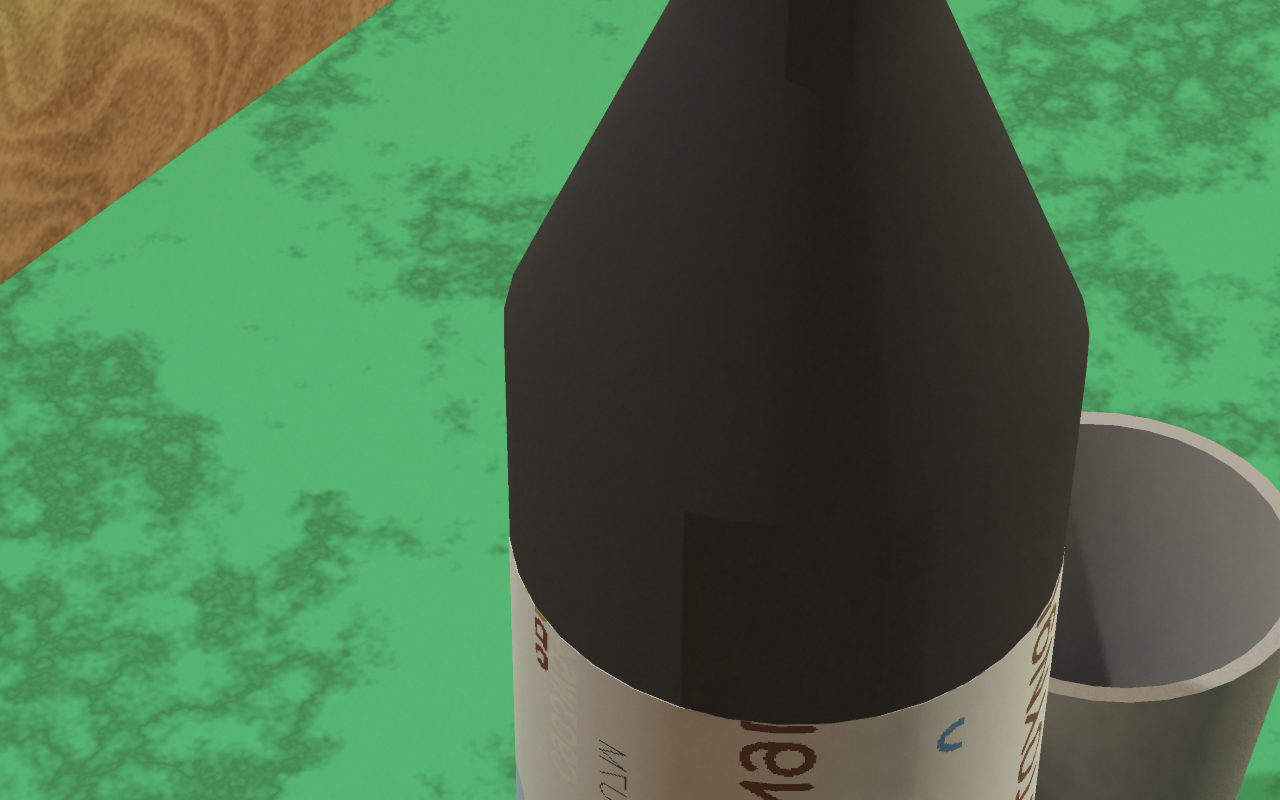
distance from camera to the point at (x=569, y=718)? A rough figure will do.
0.47 m.
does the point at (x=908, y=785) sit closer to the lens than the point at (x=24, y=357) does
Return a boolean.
True
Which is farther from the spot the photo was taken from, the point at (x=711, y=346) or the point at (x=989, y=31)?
The point at (x=989, y=31).
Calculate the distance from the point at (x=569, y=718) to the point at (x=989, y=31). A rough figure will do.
0.38 m.
